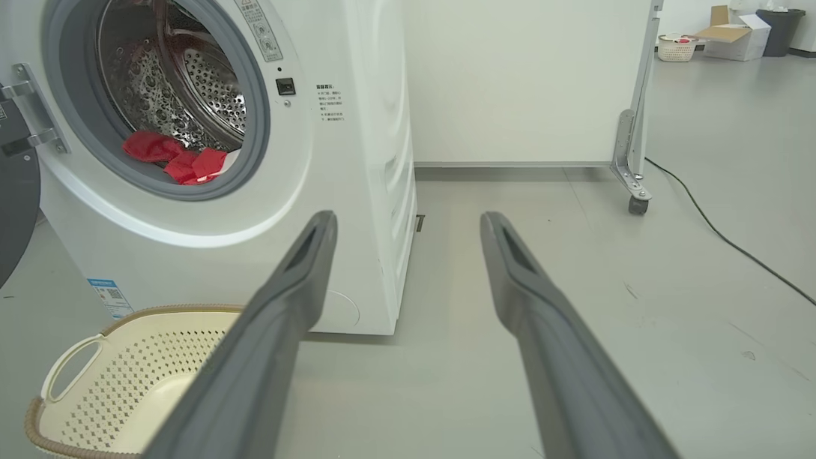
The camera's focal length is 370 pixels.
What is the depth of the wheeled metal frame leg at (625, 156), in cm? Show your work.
True span: about 28.3 cm
Edge pixels: (619, 120), (637, 214)
Span in pixels = sqrt((637 - 619)^2 + (214 - 120)^2) = 96 px
Distance = focal length * true span / span in pixels = 370 * 28.3 / 96 = 109.1 cm
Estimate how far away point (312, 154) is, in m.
0.508
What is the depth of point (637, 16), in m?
0.921
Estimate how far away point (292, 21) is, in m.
0.426
